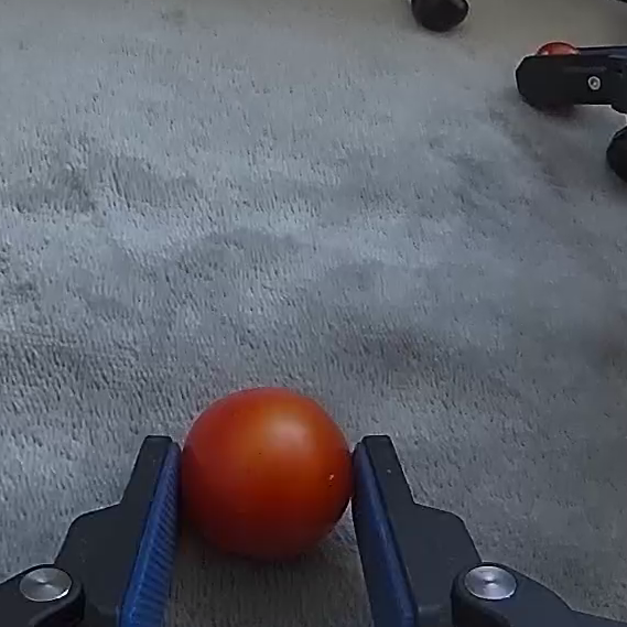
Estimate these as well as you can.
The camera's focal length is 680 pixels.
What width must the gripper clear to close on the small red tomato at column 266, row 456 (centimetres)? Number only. 2.8
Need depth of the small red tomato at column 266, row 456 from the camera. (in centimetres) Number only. 10.4
